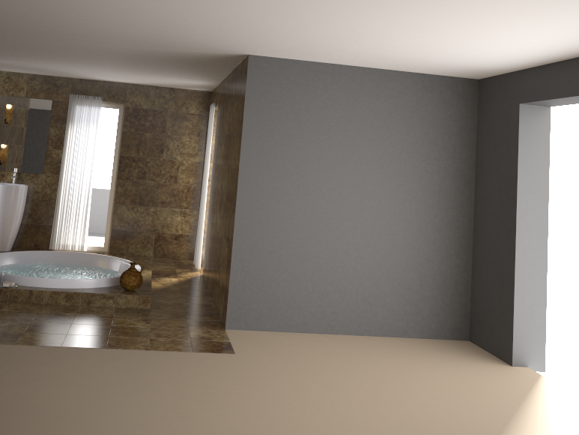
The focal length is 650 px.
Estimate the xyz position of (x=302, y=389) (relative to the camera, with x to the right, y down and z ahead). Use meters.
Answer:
(0.08, 1.14, 4.79)

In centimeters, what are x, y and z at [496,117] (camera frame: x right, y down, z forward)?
(194, -93, 612)

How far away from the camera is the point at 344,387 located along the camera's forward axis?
4.93 m

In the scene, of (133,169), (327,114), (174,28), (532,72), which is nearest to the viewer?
(174,28)

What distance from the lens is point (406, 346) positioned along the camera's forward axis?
6215 millimetres

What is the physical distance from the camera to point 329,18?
420 cm

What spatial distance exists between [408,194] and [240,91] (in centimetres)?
190

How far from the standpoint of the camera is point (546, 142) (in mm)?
5816

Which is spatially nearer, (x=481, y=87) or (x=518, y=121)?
(x=518, y=121)

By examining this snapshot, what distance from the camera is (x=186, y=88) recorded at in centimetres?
954

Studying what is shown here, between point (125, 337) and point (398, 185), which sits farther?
point (398, 185)

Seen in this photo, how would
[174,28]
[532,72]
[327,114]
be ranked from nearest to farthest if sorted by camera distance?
[174,28]
[532,72]
[327,114]

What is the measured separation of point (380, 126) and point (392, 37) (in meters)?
1.64

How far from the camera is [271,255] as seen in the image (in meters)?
6.16

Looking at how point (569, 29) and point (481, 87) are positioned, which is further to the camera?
point (481, 87)

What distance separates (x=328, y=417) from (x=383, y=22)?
251 centimetres

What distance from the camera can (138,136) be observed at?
31.2 ft

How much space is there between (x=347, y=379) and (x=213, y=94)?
541 cm

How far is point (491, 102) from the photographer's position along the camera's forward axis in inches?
244

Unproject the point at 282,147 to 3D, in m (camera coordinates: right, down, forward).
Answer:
(-0.07, -0.65, 6.09)

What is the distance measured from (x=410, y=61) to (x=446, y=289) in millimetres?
2229

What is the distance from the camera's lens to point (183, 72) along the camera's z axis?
7.62 metres

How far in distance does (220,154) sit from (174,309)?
1926mm
